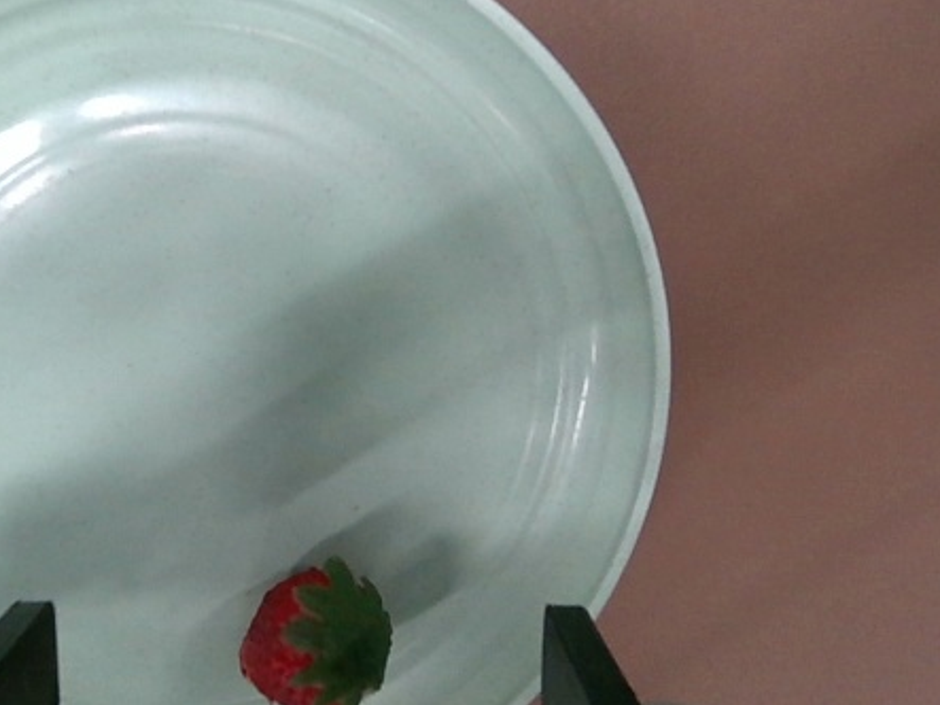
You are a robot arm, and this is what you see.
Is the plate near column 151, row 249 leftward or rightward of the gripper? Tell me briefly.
Hmm, left.

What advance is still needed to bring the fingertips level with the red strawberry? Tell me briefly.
About 1.1 cm, forward only.

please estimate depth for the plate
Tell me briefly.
About 16.9 cm from the camera.

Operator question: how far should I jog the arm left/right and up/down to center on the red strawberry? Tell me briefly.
You'd go 0.2 cm right and 1.0 cm down.

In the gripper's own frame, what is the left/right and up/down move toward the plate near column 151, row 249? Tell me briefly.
It's 3.1 cm left and 7.4 cm up.

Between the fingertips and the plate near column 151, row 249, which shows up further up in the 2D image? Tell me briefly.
The plate near column 151, row 249 is further up in the 2D image.

